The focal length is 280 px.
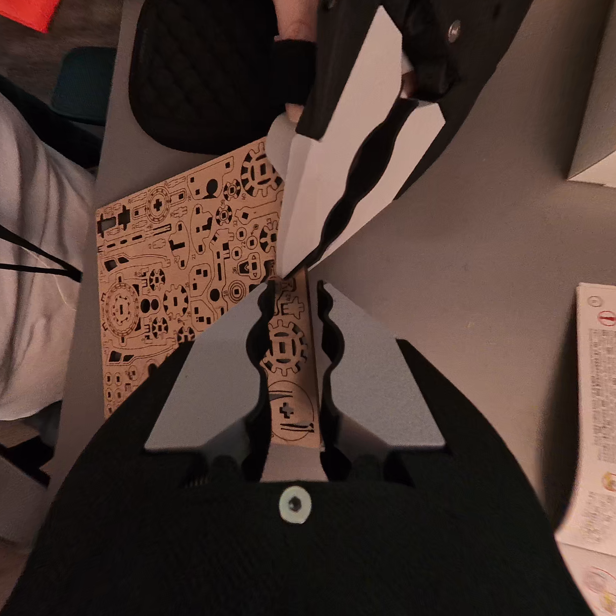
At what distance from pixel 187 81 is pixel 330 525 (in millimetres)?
256

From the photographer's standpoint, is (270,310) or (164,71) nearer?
(270,310)

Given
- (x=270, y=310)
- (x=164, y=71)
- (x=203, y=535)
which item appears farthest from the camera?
(x=164, y=71)

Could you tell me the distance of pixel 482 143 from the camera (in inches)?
7.12

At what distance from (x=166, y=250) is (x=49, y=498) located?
0.228 meters

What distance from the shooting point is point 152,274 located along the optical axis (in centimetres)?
18.7

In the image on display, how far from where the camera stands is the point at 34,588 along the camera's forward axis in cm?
4.3

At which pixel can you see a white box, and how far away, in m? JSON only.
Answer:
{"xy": [603, 147], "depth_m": 0.148}

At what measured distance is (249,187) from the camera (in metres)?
0.157

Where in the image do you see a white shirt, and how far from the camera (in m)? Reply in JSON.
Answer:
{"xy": [10, 309], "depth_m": 0.238}

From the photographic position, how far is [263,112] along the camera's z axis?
7.24 inches

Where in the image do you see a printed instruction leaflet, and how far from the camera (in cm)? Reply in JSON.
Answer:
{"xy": [603, 408], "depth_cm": 15.4}

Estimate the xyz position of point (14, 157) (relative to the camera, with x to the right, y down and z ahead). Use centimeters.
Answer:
(-25.8, -13.2, 24.0)

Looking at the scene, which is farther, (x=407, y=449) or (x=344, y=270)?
(x=344, y=270)

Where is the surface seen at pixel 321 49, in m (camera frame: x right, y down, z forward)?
(0.004, -0.083, 0.091)

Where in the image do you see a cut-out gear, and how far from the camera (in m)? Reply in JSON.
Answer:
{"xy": [283, 347], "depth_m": 0.146}

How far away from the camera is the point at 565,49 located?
0.575 ft

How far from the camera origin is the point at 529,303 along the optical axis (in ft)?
0.570

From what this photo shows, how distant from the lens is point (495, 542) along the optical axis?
1.96 inches

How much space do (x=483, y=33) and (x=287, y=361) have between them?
159mm

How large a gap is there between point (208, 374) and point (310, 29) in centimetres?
13.6

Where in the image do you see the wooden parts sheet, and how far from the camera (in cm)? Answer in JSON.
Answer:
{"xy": [182, 263], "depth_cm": 17.7}
